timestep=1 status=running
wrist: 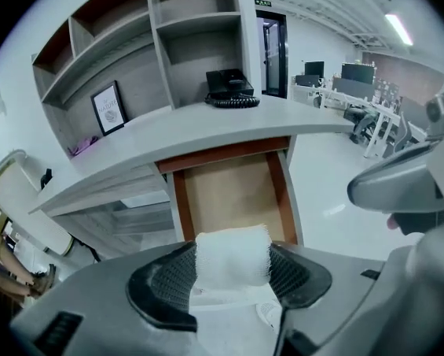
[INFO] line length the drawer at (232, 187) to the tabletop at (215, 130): 14.1 cm
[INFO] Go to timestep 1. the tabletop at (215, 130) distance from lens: 11.8 cm
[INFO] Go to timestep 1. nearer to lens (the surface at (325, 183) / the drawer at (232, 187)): the drawer at (232, 187)
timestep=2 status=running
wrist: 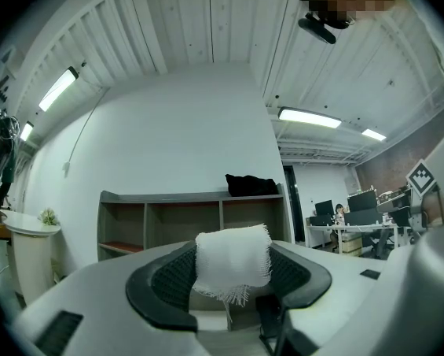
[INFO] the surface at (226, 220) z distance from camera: 52.9 cm
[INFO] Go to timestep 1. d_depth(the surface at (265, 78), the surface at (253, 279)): 289.6 cm
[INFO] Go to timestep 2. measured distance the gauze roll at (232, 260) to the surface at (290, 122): 263.0 cm
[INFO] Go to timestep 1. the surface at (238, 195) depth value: 23.5 cm
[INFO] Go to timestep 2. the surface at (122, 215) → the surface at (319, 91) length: 276.9 cm
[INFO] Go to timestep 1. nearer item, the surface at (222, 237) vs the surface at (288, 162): the surface at (222, 237)
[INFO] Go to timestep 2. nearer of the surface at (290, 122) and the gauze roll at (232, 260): the gauze roll at (232, 260)
